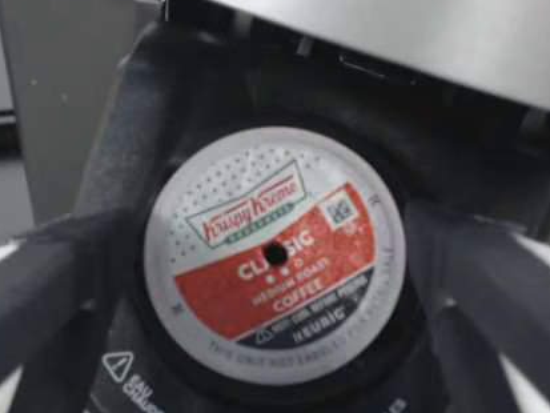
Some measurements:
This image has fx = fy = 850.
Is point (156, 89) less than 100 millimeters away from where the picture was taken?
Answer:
No.
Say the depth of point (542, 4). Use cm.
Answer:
Somewhere near 12.6 centimeters.
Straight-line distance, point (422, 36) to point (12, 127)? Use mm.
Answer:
It comes to 450 millimeters.
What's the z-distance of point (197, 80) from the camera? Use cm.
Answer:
That's 18.0 centimeters.
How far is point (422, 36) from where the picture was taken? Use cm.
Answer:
It's roughly 12.3 centimeters from the lens.
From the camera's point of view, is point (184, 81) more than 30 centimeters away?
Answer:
No.
